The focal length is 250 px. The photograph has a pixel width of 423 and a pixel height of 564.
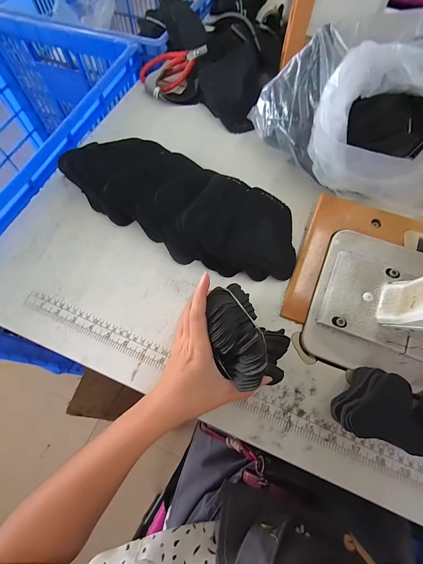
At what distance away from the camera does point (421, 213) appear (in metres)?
0.370

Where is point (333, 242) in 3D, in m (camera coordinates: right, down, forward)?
(0.165, -0.052, 0.348)

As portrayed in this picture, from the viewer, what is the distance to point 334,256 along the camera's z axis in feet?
1.117

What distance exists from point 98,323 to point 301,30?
21.42 inches

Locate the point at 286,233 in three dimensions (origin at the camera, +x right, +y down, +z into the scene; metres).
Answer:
(0.109, -0.070, 0.375)

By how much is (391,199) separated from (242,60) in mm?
356

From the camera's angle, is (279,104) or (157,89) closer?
(279,104)

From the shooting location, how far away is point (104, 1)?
913 mm

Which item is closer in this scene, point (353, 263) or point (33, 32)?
point (353, 263)

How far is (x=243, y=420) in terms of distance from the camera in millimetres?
279

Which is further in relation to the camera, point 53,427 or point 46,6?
point 53,427

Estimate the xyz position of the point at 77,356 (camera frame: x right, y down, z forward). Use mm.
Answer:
(-163, 90, 304)

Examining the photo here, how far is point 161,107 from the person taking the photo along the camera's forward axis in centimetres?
50.9

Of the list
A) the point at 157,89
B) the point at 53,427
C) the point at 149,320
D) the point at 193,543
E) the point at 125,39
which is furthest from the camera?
the point at 53,427

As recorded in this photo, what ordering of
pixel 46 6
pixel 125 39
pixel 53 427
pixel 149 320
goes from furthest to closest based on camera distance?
pixel 53 427
pixel 46 6
pixel 125 39
pixel 149 320

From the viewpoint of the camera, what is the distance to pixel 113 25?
0.932 metres

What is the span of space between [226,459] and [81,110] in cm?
65.2

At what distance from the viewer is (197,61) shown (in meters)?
0.517

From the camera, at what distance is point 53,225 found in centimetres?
39.6

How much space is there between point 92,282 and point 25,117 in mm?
835

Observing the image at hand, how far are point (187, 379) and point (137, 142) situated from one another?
0.361 metres

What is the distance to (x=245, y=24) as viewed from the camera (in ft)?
1.597

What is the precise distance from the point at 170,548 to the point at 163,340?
189 mm
